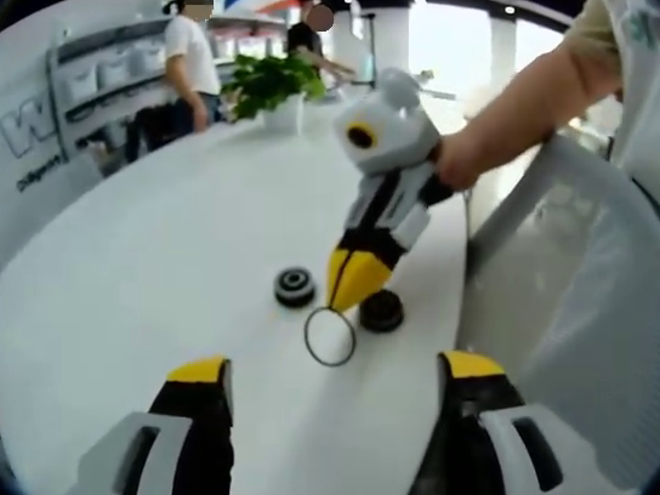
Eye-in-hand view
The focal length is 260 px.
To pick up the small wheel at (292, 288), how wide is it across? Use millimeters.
About 40 mm.
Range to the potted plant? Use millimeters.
The camera is 700 mm from the potted plant.
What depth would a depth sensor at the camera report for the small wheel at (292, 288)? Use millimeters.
The camera is 248 mm from the small wheel at (292, 288).
